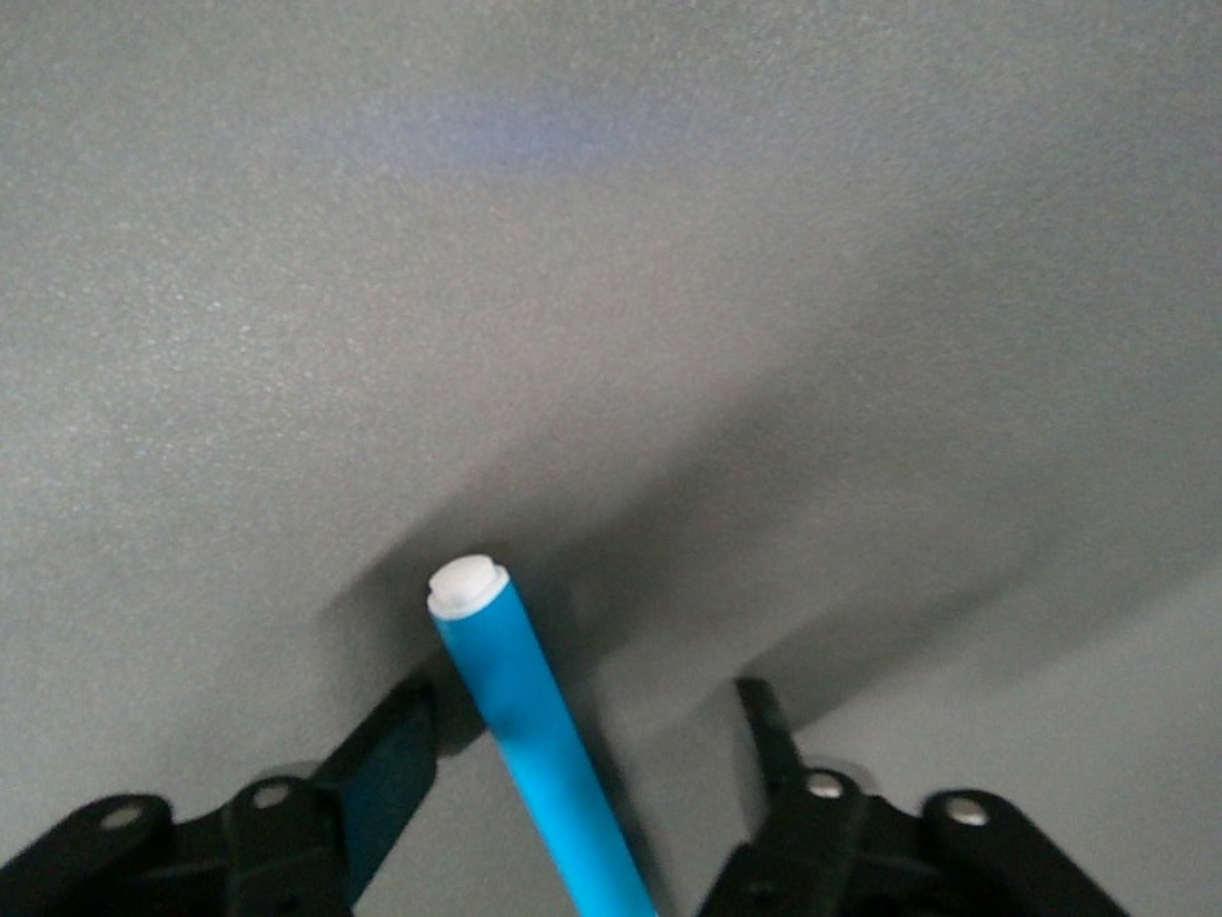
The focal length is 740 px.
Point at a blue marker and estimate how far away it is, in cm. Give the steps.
Pixel: (545, 744)
Opposite edges: (505, 761), (578, 728)
Size in the image = sqrt((578 - 505)**2 + (761 - 728)**2) = 80 px
Actual size ~ 1.5 cm
Depth = focal length * actual size / size in the image = 740 * 1.5 / 80 = 13.9 cm
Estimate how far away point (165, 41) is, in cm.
10.7
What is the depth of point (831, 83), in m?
0.115
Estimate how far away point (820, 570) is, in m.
0.142
